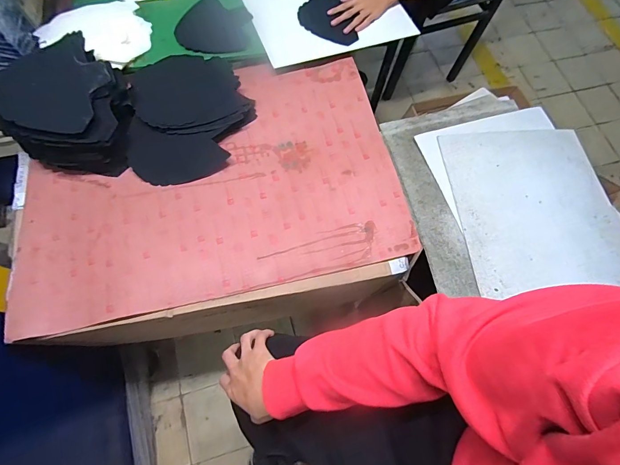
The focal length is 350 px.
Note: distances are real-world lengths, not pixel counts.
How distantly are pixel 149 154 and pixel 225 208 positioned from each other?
0.652 ft

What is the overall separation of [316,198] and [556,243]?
0.588m

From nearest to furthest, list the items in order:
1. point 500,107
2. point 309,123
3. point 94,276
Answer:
point 94,276, point 309,123, point 500,107

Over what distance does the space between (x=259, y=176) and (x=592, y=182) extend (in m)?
0.843

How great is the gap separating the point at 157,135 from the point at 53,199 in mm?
243

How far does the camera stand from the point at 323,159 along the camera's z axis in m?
0.774

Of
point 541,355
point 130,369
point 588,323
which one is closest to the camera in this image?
point 588,323

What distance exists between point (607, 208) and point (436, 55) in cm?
115.6

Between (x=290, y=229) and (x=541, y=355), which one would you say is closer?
(x=541, y=355)

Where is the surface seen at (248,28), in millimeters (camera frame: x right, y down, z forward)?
(-153, -508, 852)

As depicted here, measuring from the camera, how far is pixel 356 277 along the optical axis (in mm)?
696

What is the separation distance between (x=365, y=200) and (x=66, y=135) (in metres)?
0.581

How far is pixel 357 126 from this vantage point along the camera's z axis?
809mm

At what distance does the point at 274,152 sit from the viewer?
30.88 inches

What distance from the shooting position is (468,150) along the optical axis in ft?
2.993

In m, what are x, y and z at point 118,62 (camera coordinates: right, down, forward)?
(-0.435, -0.385, 0.777)

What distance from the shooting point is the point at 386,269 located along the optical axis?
69.8 centimetres

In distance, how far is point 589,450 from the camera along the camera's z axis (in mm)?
167

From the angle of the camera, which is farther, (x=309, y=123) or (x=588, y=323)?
(x=309, y=123)

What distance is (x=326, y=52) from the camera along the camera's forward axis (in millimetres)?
835

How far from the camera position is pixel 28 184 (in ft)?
2.362

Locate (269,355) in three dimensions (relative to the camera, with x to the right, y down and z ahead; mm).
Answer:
(-55, 164, 478)

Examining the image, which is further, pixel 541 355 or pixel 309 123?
pixel 309 123
